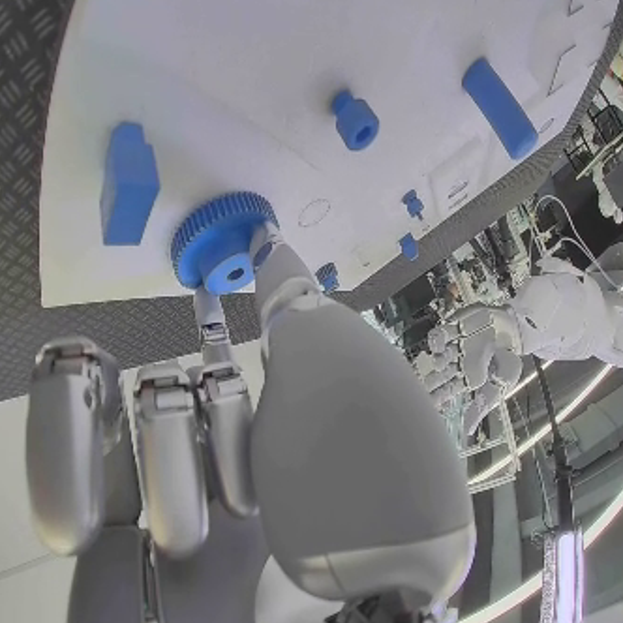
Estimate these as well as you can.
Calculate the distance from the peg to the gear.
Best guess: 7.0 centimeters.

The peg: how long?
Roughly 1.9 centimeters at its longest.

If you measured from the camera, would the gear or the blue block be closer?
The nearer one is the blue block.

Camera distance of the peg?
6.9 centimeters.

